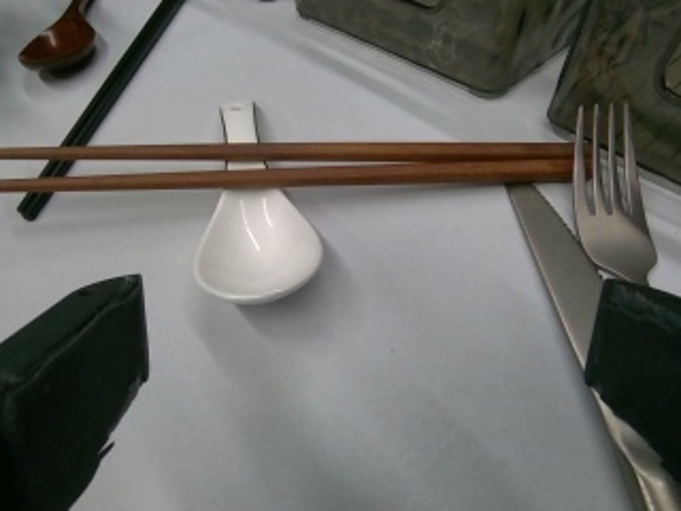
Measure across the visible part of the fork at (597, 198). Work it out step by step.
Real size: about 2.2 cm
Opposite edges: (574, 203), (639, 190)
Size in pixels = sqrt((639 - 574)^2 + (203 - 190)^2) = 66 px
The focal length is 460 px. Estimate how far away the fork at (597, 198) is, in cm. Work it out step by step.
Distance = focal length * real size / size in pixels = 460 * 2.2 / 66 = 15.3 cm
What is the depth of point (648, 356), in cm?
7.1
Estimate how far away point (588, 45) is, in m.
0.168
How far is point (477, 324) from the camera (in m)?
0.146
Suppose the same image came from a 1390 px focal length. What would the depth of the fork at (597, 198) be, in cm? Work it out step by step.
Distance = focal length * real size / size in pixels = 1390 * 2.2 / 66 = 46.3 cm
